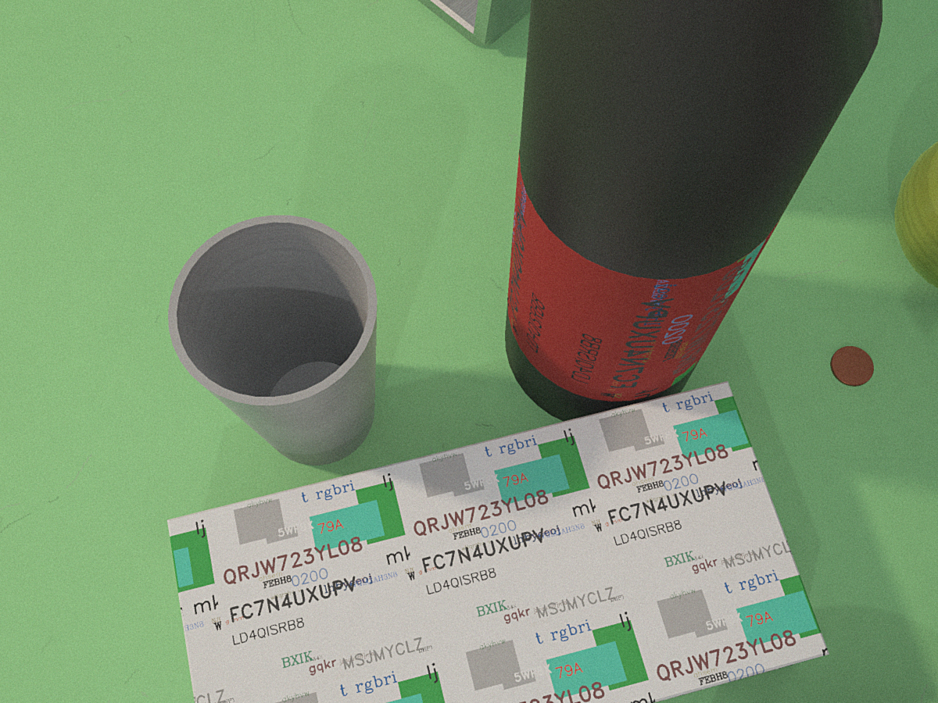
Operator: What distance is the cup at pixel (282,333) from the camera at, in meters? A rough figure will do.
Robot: 0.44
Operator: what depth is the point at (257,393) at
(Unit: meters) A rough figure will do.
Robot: 0.45
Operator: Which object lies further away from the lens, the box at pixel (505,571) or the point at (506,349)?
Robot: point at (506,349)
